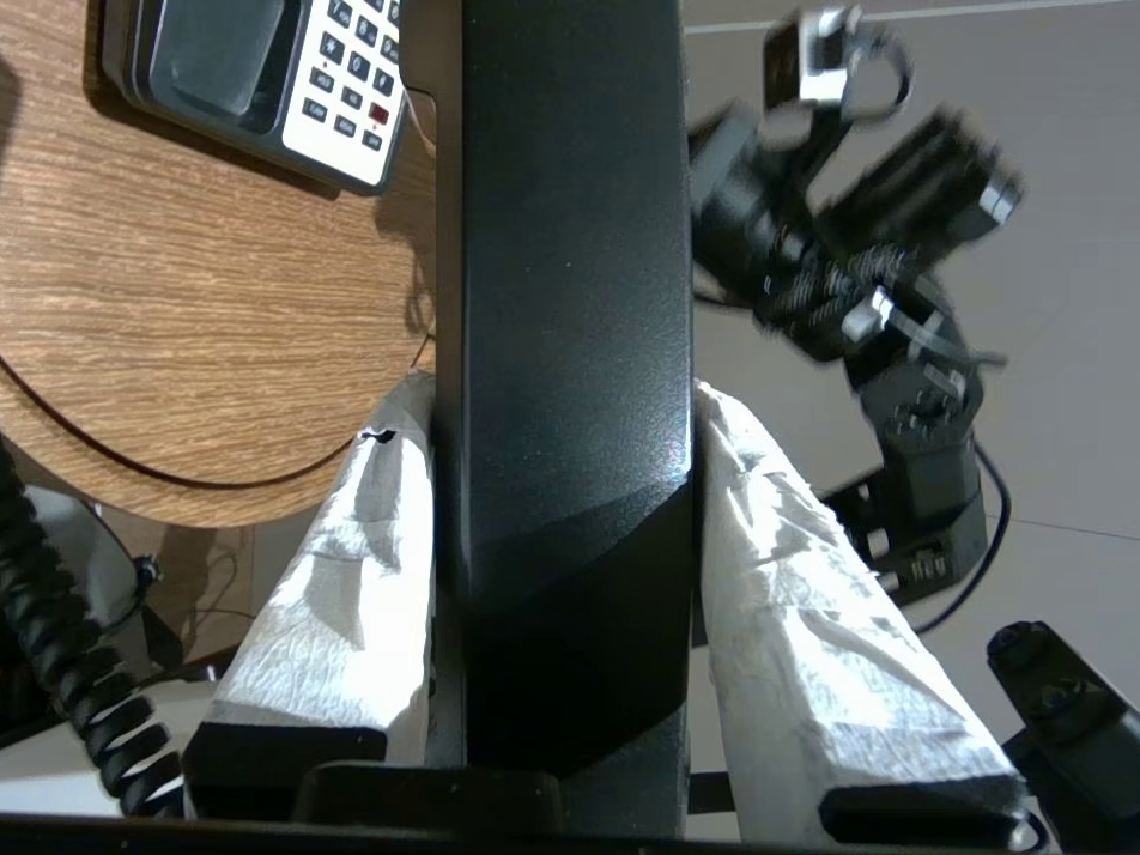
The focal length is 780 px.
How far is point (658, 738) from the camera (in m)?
0.094
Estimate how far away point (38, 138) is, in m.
0.267
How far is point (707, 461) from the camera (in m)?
0.094
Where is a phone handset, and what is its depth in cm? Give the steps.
Location: (572, 359)
Edges: (437, 419), (689, 417)
Span in the image = √((689 - 437)² + (419 - 417)²) = 252 px
Actual span ≈ 3.0 cm
Depth = focal length × actual span / span in the image = 780 × 3.0 / 252 = 9.3 cm
